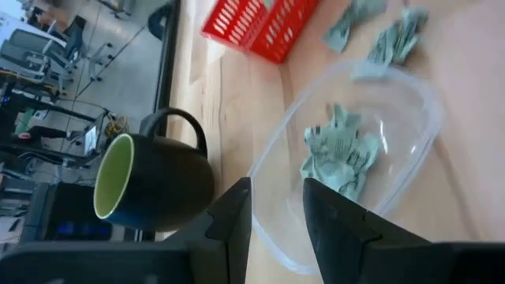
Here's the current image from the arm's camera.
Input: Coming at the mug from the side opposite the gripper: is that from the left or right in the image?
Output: left
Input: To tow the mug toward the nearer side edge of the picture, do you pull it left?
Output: yes
